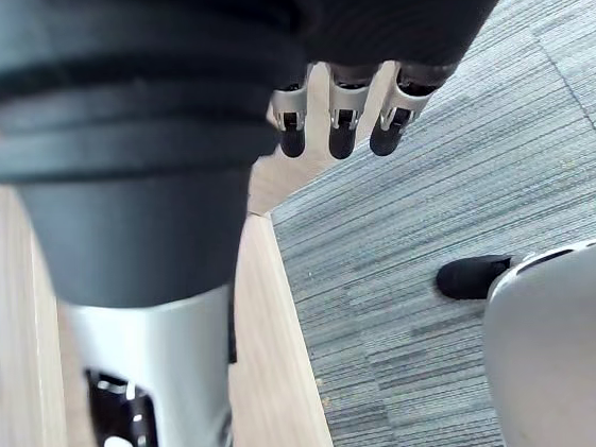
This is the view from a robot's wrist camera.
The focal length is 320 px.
Operator: Give the depth of the surface at (579,2) relative to the camera.
Robot: 52.7 centimetres
Operator: Camera distance of the surface at (409,398)?
Robot: 54.2 centimetres
Operator: The surface at (487,434) and the surface at (530,19): how much farther off is the second one?
Robot: 7.4 centimetres
Operator: From this vantage point, how far off is the surface at (282,444)?
Robot: 56.9 centimetres
Operator: Can you tell how far the surface at (348,374) is from the camera?
Robot: 59.5 centimetres
Operator: Find the depth of the surface at (426,188).
Robot: 59.0 centimetres
Operator: Estimate how far the surface at (579,2) lies from the surface at (530,19) in the physical scene.
Robot: 7.5 centimetres
Operator: Any idea how far the surface at (348,374) is from the surface at (409,398)?
Robot: 11.0 centimetres
